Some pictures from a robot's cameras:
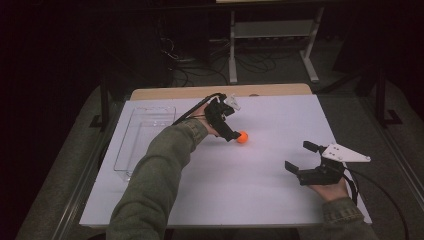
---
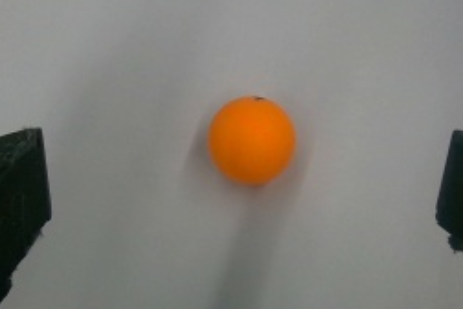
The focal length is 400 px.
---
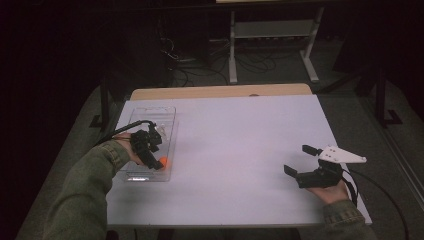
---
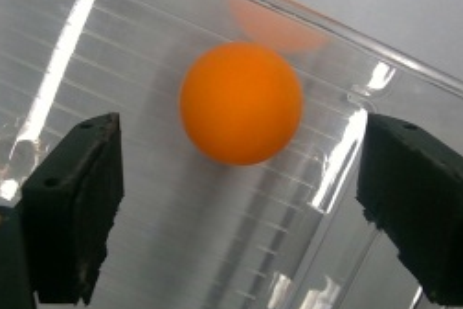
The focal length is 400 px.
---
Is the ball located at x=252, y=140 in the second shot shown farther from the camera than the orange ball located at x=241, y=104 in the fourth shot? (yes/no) yes
